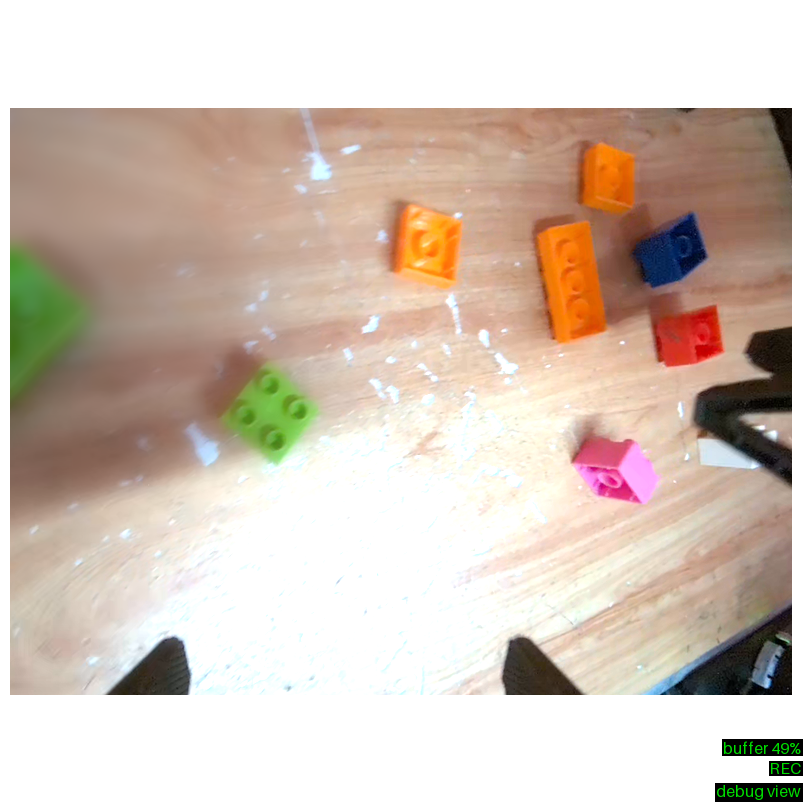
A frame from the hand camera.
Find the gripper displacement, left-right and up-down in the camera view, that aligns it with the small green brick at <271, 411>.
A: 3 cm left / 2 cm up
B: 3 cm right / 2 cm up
A
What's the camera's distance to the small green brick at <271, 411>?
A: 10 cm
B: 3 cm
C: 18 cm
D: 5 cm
C
